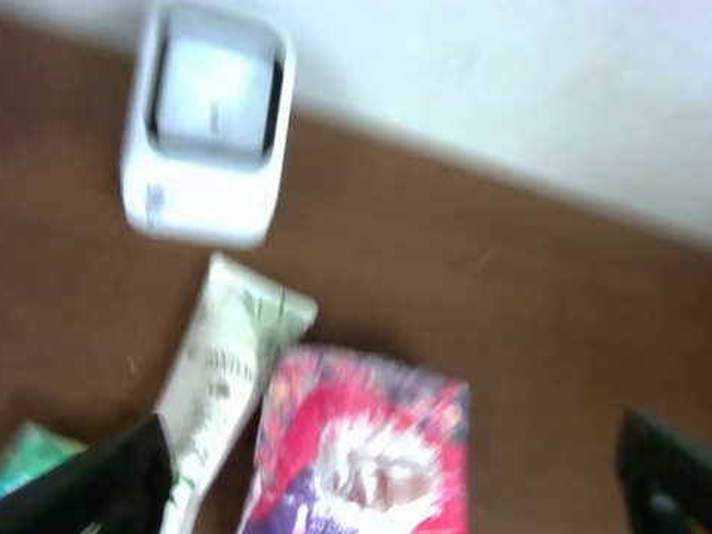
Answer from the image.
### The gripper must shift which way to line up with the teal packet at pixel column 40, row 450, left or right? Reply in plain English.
Relative to my fingers, the teal packet at pixel column 40, row 450 is on my left.

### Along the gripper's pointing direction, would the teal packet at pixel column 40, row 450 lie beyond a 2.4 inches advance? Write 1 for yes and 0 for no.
1

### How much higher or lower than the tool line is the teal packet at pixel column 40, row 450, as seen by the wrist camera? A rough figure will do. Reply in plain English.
In the end effector's frame, the teal packet at pixel column 40, row 450's up/down displacement from the approach line is 4 inches down.

